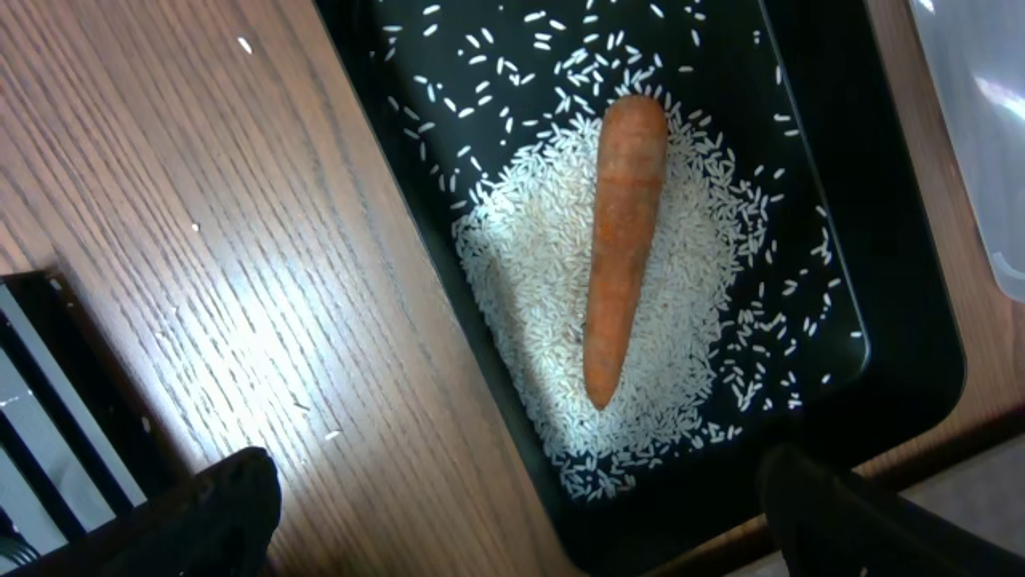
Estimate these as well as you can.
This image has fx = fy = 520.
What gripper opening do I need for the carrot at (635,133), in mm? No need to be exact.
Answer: 22 millimetres
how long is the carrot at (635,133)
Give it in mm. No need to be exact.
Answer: 121 millimetres
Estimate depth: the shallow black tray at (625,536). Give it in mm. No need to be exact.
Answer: 228 millimetres
